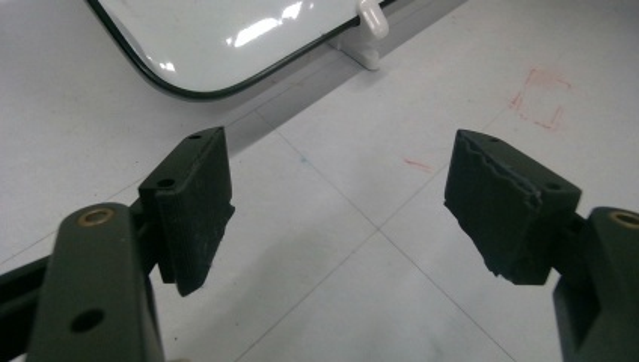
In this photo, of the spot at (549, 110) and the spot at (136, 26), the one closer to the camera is the spot at (136, 26).
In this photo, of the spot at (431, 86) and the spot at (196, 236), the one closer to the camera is the spot at (196, 236).
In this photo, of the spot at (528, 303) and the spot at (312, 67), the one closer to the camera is the spot at (528, 303).
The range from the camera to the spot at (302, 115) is 0.180 metres.
